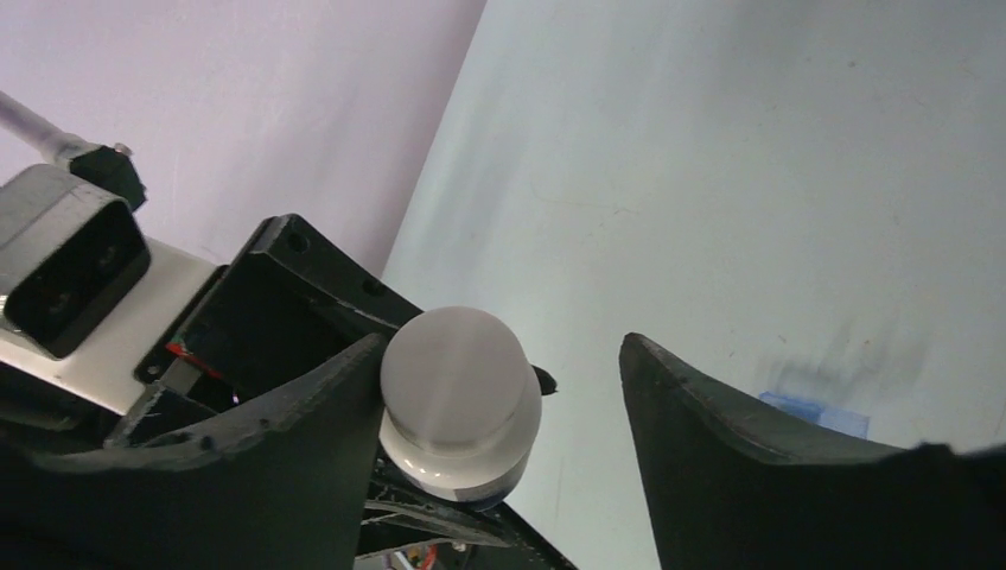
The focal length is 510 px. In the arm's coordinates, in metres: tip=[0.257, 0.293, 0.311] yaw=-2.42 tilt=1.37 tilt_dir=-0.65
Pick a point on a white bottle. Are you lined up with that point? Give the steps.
White bottle: pixel (459, 380)
Spot straight below the gripper: (505, 345)
Offset right in the picture ≈ 0.003 m
Offset up in the picture ≈ -0.015 m
Picture right, in the arm's axes = (cos(yaw), sin(yaw)) = (cos(-2.42), sin(-2.42)) = (-0.751, -0.661)
Picture up, in the arm's axes = (-sin(yaw), cos(yaw)) = (0.661, -0.751)
Move = offset right * picture right + offset up * picture up = 0.003 * (-0.751, -0.661) + (-0.015) * (0.661, -0.751) = (-0.012, 0.009) m
Target = tip + move = (0.257, 0.293) + (-0.012, 0.009) = (0.245, 0.302) m
Length of the move = sqrt((-0.012)^2 + 0.009^2) = 0.015 m
Lined up (within 0.02 m)? 0.015 < 0.02, so yes
